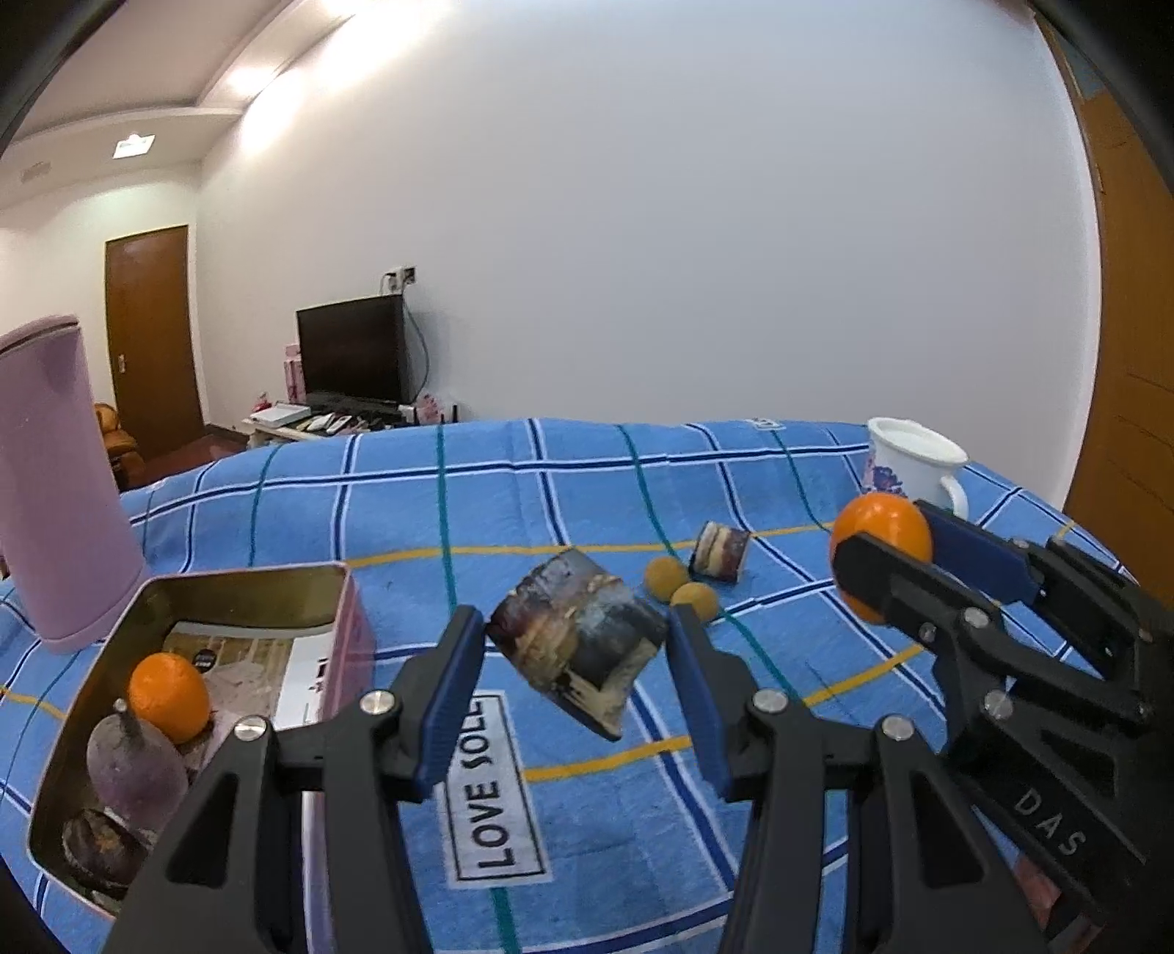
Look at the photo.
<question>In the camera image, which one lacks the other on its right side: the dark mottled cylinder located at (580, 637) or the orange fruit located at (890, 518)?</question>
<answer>The orange fruit</answer>
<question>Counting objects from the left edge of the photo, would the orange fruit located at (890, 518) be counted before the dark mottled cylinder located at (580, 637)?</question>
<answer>No</answer>
